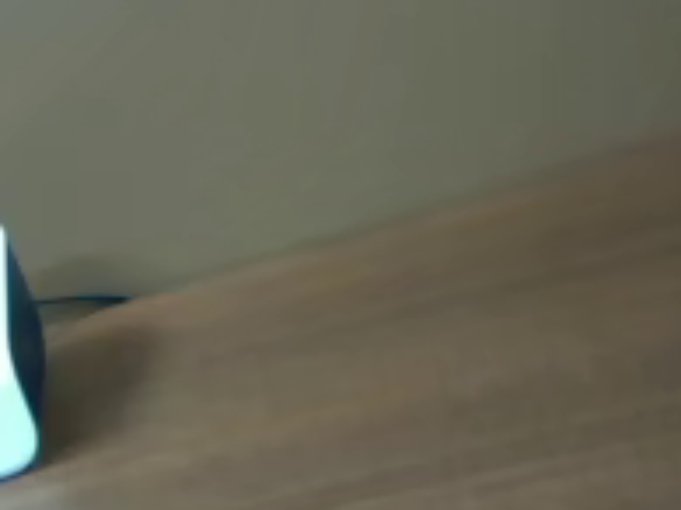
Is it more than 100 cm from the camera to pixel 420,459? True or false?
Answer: false
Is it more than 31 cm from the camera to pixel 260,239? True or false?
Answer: true
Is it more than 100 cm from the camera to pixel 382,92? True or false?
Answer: false
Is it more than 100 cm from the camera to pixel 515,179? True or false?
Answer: false
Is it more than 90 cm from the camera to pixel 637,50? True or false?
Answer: false
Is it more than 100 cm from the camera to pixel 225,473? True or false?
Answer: false
